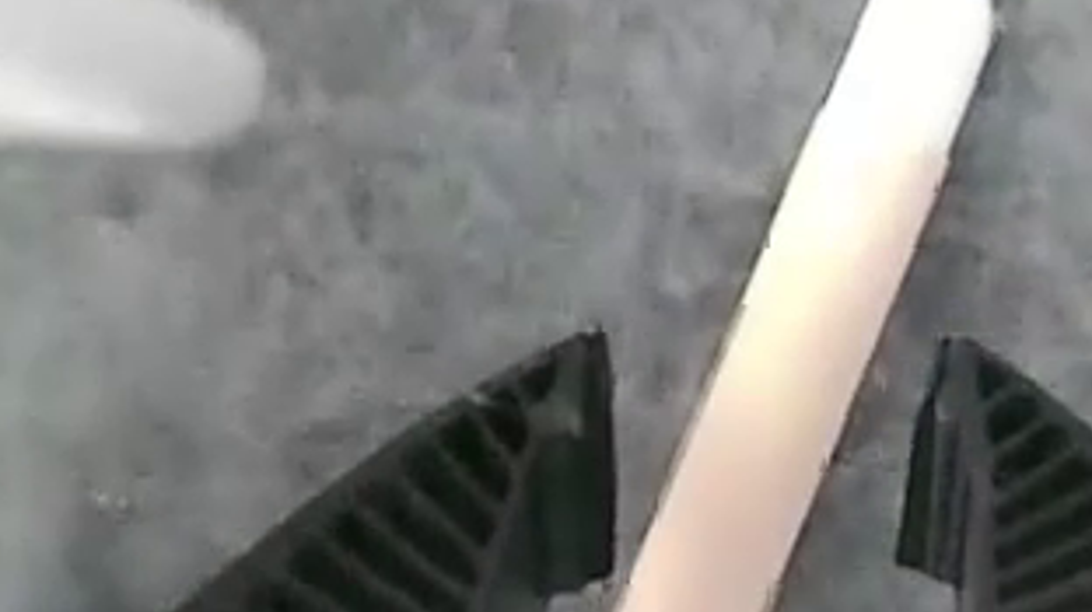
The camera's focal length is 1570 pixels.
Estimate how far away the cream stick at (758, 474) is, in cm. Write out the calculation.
Actual span ≈ 1.3 cm
Edges: (682, 441), (814, 498)
Apparent span = √((814 − 682)² + (498 − 441)²) = 144 px
Depth = focal length × actual span ÷ apparent span = 1570 × 1.3 ÷ 144 = 14.2 cm
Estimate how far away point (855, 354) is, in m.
0.14
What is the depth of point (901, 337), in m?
0.15
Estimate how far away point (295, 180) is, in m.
0.15
